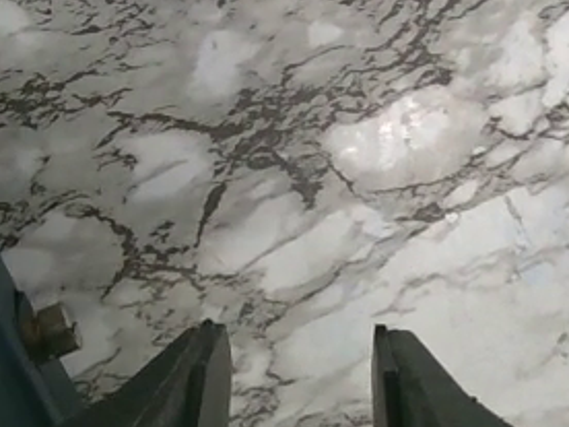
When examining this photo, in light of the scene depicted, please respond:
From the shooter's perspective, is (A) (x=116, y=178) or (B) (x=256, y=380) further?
(B) (x=256, y=380)

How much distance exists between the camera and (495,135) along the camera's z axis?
196mm

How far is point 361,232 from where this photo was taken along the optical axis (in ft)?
0.64

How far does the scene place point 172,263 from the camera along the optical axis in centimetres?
18.2

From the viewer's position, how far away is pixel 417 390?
0.349ft

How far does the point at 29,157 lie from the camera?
16.6 centimetres

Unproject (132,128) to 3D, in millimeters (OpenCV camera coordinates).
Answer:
(-31, -17, 170)

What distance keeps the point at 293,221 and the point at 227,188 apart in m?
0.02

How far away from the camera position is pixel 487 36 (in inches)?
7.37

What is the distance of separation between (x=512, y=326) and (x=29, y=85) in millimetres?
137

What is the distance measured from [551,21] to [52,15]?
113 millimetres

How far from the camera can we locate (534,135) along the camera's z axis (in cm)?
20.0

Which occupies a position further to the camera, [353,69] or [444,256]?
[444,256]

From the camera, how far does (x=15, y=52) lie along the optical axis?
15.9 centimetres

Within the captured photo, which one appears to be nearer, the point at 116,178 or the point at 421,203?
the point at 116,178

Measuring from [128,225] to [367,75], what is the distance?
6.2 centimetres

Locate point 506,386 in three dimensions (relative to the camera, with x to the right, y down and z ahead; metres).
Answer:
(0.063, 0.049, 0.223)

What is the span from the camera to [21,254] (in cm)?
17.2

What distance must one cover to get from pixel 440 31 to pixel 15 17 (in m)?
0.09

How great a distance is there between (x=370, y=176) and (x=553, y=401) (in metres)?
0.10

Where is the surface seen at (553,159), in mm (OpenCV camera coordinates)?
(69, -14, 204)
